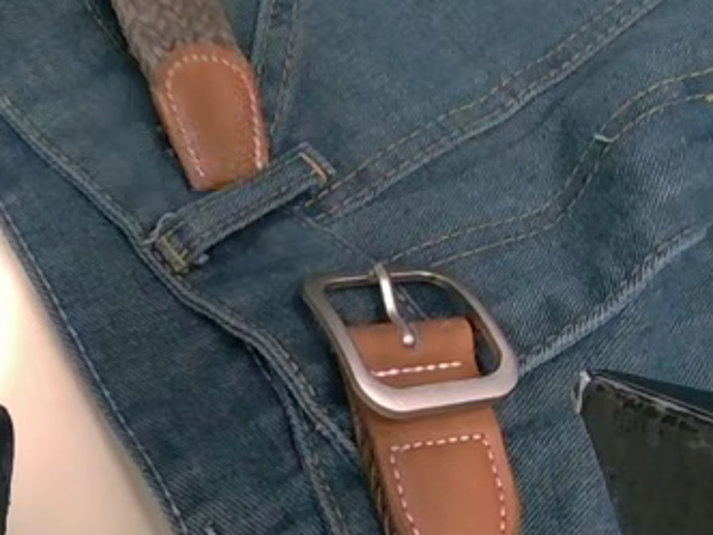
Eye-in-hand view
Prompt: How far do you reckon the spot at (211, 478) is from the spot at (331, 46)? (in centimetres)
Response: Roughly 13.5 cm in a straight line.

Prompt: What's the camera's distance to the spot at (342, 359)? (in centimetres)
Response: It's roughly 19.0 cm from the lens.

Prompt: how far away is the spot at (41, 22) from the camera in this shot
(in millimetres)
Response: Around 241 mm.

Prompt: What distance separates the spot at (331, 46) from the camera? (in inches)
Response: Close to 10.1 in.

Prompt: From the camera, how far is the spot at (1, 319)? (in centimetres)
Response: Somewhere near 21.9 cm.

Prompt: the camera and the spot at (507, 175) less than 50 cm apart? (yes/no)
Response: Yes

